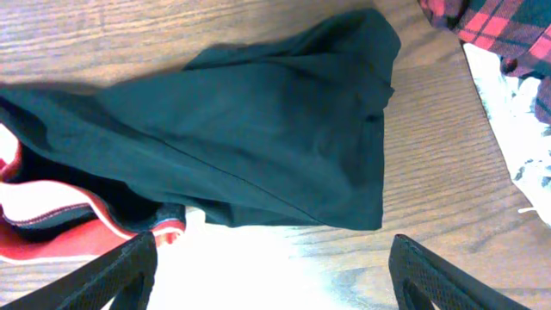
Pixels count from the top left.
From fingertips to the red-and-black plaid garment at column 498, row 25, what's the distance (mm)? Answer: Roughly 253 millimeters.
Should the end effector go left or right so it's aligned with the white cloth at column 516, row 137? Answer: Right.
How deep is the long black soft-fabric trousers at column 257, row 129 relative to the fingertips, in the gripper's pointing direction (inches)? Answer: Roughly 5.7 inches.
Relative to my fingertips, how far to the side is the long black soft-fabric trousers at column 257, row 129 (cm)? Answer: Left: 1.3 centimeters.
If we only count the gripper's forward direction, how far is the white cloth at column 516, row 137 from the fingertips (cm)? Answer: Roughly 15.6 centimeters.
